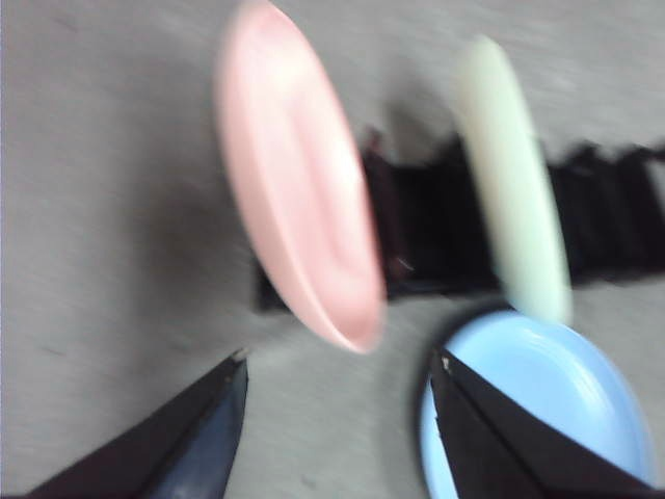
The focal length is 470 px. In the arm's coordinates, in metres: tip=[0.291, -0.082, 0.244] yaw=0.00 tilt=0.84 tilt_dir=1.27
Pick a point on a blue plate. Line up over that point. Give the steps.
Blue plate: at (538, 363)
Where the gripper would land: (241, 427)
Gap right in the image ≈ 0.243 m
Gap up in the image ≈ 0.055 m
Image right, in the arm's axes = (cos(yaw), sin(yaw)) = (cos(0.00), sin(0.00)) = (1.000, 0.000)
Image up, in the arm's axes = (-sin(yaw), cos(yaw)) = (0.000, 1.000)
Move = gap right × image right + gap up × image up = 0.243 × (1.000, 0.000) + 0.055 × (0.000, 1.000) = (0.243, 0.055) m
New position = tip + move = (0.291, -0.082) + (0.243, 0.055) = (0.534, -0.027) m
Length of the move = √(0.243² + 0.055²) = 0.249 m
Lined up already (within 0.02 m)? 0.249 ≥ 0.02, so no
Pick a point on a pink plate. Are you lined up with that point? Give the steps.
Pink plate: at (296, 176)
Where the gripper would land: (241, 427)
Gap right in the image ≈ 0.013 m
Gap up in the image ≈ 0.147 m
Image right, in the arm's axes = (cos(yaw), sin(yaw)) = (cos(0.00), sin(0.00)) = (1.000, 0.000)
Image up, in the arm's axes = (-sin(yaw), cos(yaw)) = (0.000, 1.000)
Move = gap right × image right + gap up × image up = 0.013 × (1.000, 0.000) + 0.147 × (0.000, 1.000) = (0.013, 0.147) m
New position = tip + move = (0.291, -0.082) + (0.013, 0.147) = (0.304, 0.065) m
Length of the move = √(0.013² + 0.147²) = 0.148 m
Lined up (within 0.02 m)? 0.148 ≥ 0.02, so no
